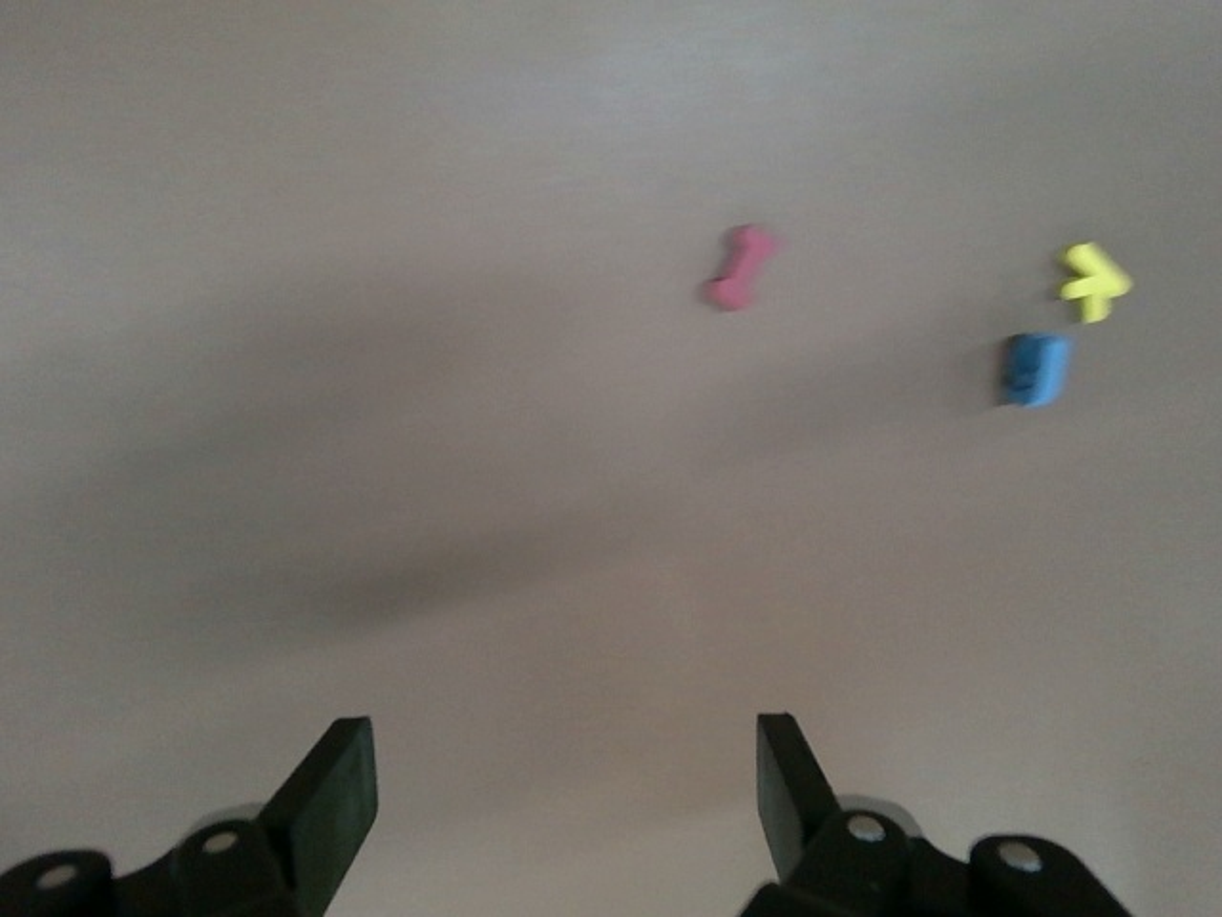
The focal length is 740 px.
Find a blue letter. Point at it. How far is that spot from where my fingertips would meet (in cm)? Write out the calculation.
Where the fingertips would meet: pixel (566, 730), depth: about 16.4 cm
Blue letter: pixel (1037, 367), depth: about 33.1 cm
Ahead = object depth - fingertip depth = 33.1 - 16.4 = 16.7 cm
Right of the fingertips: about 20.1 cm
Down from the fingertips: about -10.2 cm
Distance = sqrt(ahead^2 + right^2 + down^2) = sqrt(16.7^2 + 20.1^2 + (-10.2)^2) = 28.1 cm
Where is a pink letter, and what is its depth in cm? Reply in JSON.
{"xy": [741, 266], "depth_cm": 30.4}
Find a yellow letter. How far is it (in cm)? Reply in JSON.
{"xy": [1095, 283], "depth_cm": 32.9}
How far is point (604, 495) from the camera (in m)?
0.331
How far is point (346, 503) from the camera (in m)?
0.314
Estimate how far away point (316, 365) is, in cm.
29.4
